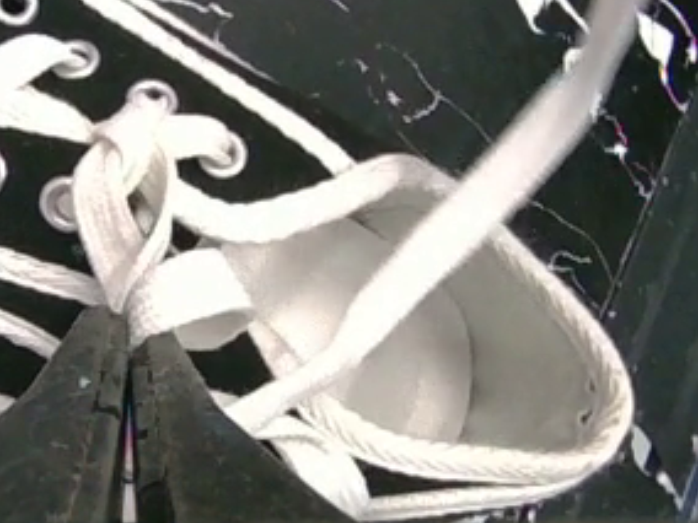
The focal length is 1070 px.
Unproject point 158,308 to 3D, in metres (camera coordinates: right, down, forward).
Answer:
(-0.028, 0.007, 0.154)

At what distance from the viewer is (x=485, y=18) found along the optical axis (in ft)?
1.077

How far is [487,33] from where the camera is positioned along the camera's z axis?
12.91 inches

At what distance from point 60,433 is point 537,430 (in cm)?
14.7

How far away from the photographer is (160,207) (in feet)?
0.540

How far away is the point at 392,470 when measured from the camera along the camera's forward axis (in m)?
0.196

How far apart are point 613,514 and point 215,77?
228mm

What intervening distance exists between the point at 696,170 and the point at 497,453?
225 millimetres

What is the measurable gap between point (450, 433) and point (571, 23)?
6.31 inches

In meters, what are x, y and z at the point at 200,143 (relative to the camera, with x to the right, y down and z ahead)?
(-0.024, -0.019, 0.172)

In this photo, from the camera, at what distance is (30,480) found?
8.5cm

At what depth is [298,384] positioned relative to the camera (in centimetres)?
18.1

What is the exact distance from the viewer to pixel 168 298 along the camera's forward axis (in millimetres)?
157

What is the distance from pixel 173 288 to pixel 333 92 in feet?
0.461

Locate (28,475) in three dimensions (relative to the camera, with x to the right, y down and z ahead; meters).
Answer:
(-0.027, 0.018, 0.086)

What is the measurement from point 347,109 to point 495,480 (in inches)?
4.83

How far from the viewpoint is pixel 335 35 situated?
0.290m

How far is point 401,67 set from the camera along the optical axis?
305 millimetres
